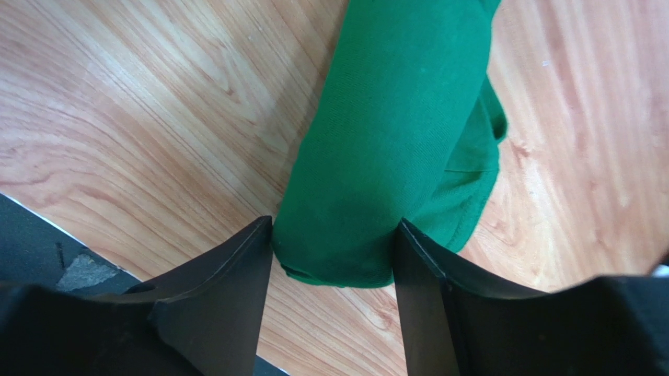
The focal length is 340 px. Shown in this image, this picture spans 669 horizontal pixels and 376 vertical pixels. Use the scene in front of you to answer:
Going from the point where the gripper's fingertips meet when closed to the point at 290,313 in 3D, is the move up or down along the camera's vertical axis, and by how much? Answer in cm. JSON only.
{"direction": "down", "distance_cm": 4.9}

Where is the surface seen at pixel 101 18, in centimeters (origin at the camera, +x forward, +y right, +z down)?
(11.3, -7.8, -5.7)

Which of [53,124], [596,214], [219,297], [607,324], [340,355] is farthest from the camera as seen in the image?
[596,214]

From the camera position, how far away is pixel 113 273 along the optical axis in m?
0.135

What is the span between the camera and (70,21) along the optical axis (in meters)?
0.110

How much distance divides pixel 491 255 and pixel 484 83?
0.127 m

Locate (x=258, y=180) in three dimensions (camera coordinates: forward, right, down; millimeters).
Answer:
(151, -32, -3)

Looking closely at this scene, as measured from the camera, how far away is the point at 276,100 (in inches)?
5.78

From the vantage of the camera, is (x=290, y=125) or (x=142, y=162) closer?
(x=142, y=162)

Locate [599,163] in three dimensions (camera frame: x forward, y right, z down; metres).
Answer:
(0.283, 0.228, -0.020)

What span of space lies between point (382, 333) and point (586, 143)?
222 millimetres

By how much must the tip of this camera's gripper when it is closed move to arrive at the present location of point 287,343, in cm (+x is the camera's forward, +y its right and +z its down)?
(2.9, -2.2, 6.6)

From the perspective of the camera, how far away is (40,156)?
0.114m

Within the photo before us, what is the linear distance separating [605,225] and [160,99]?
1.249 feet

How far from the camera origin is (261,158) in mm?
149

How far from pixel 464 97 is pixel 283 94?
3.09 inches

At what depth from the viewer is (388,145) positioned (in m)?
0.134

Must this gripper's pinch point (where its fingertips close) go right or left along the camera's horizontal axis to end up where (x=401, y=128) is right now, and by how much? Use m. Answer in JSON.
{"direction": "right", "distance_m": 0.029}

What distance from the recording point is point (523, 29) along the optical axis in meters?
0.206

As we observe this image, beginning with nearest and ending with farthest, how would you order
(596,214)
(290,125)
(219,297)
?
(219,297)
(290,125)
(596,214)

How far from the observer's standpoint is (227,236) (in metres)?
0.150

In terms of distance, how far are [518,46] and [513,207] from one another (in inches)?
4.31

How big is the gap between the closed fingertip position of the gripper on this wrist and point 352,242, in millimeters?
17

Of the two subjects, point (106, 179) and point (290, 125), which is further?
point (290, 125)

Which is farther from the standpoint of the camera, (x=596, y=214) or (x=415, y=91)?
(x=596, y=214)

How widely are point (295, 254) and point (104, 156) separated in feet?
0.263

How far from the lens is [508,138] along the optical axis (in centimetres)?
22.3
